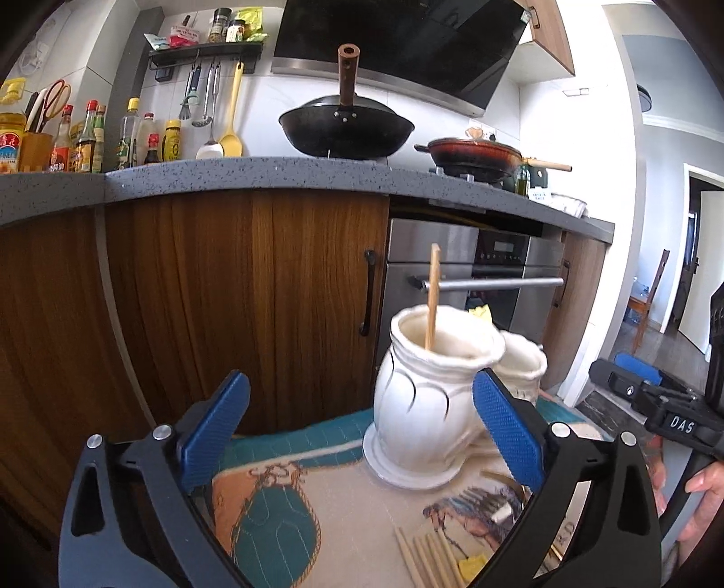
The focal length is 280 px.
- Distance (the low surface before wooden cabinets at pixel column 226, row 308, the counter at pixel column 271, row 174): 21 centimeters
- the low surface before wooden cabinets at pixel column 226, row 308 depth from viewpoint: 40 centimeters
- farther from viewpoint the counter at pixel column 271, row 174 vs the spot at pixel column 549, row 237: The spot at pixel column 549, row 237
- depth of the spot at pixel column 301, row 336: 46 centimeters
